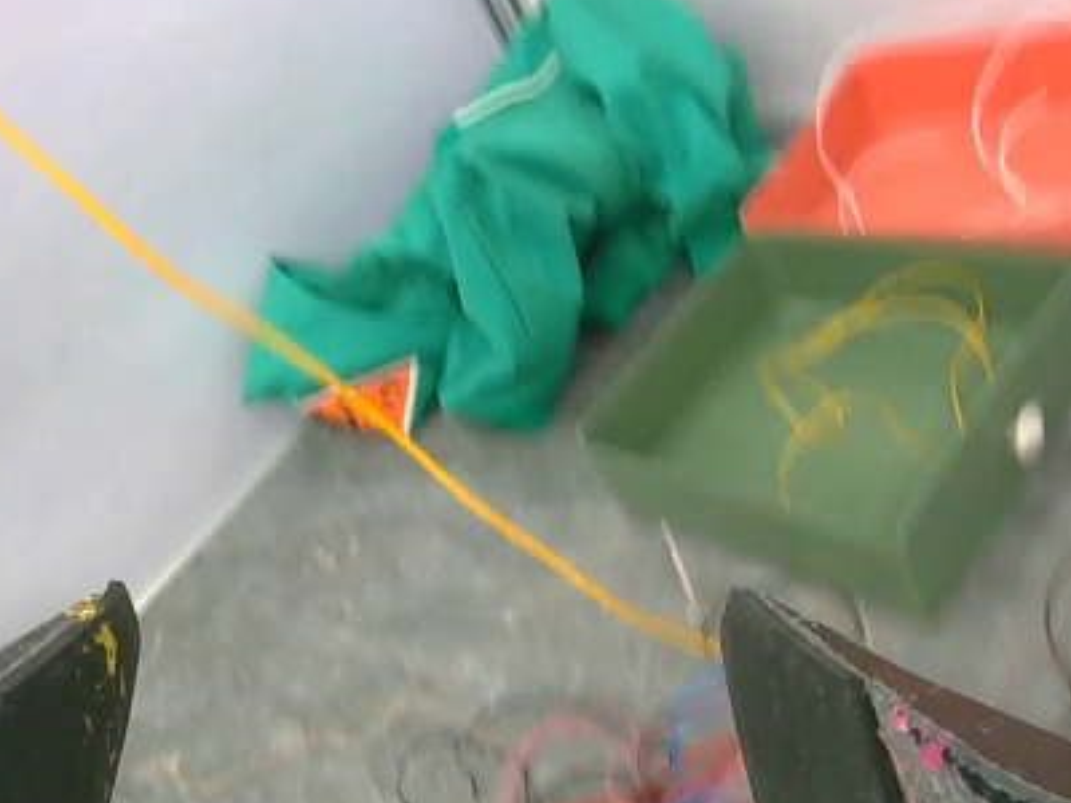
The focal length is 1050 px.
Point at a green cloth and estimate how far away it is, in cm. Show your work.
Pixel: (611, 148)
Edges: (395, 361), (718, 44)
Size in the image = √((718 - 395)² + (361 - 44)²) = 453 px
Physical size ≈ 30.1 cm
Distance = focal length × physical size / size in the image = 1050 × 30.1 / 453 = 69.8 cm
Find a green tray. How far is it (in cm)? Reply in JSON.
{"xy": [657, 424], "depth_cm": 61.0}
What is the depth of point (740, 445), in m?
0.589
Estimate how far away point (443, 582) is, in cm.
63.7
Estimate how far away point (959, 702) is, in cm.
10.1
